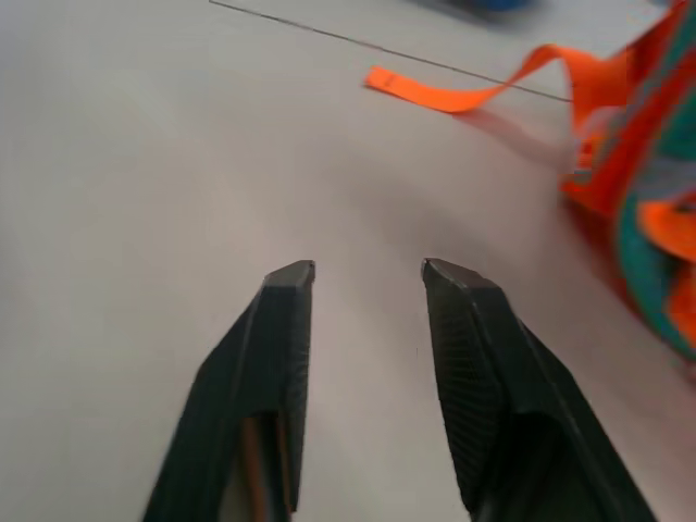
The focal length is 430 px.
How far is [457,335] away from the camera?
74 mm

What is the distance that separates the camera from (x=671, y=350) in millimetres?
190

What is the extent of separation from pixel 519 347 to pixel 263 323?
0.128 feet

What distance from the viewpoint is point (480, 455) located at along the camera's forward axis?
0.064 m

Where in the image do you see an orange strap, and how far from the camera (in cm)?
(458, 94), 27.5 cm

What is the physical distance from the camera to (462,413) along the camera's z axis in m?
0.071

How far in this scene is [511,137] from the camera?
26.8cm

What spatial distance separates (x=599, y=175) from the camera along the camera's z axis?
186 mm

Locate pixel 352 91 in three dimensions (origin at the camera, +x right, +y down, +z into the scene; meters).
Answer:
(0.007, -0.105, 0.267)

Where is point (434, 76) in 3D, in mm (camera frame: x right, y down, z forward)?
(63, -126, 291)

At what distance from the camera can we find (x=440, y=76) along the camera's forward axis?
0.292 meters

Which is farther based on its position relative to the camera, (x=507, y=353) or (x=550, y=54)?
(x=550, y=54)

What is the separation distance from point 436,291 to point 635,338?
15.8 cm

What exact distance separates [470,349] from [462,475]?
2.2cm

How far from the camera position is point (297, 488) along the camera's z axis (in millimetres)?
70

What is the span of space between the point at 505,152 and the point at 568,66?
55 millimetres

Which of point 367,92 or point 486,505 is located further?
point 367,92
